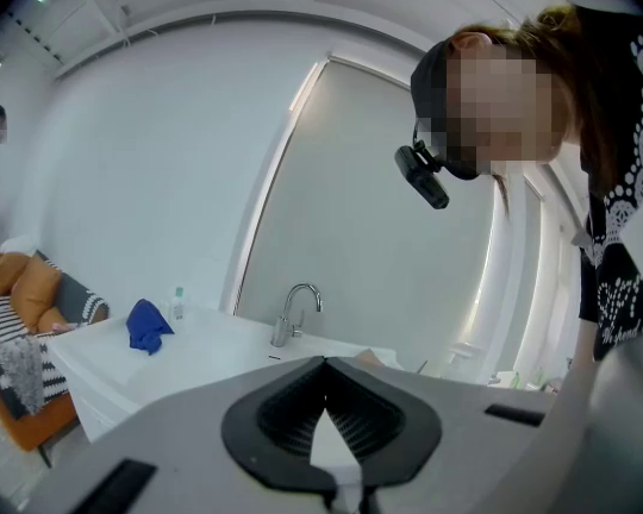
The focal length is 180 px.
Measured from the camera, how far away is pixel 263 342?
2.021 feet

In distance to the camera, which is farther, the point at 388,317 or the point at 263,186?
the point at 388,317

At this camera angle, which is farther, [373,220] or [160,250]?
[373,220]

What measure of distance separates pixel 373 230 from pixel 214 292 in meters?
0.869

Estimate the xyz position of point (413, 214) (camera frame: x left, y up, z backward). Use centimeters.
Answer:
(-59.3, 27.8, -106.1)

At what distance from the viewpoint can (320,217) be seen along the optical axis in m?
0.958

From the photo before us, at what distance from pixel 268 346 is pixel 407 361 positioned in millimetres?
976

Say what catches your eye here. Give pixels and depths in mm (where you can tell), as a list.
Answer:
- table [206, 353]: 445 mm
- chrome faucet [279, 331]: 619 mm
- small bottle [180, 303]: 550 mm
- striped cover [11, 323]
- blue cloth [148, 325]

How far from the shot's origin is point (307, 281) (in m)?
0.933

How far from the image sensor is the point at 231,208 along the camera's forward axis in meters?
0.697

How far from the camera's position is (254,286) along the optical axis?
0.885 metres

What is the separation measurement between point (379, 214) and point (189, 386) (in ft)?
3.639

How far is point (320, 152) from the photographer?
975 millimetres

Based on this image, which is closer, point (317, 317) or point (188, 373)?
point (188, 373)

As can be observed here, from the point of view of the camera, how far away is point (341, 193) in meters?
0.983

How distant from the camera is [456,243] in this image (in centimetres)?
112.6

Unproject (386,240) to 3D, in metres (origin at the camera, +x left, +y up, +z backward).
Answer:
(-0.385, 0.098, -1.020)

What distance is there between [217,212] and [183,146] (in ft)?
1.384
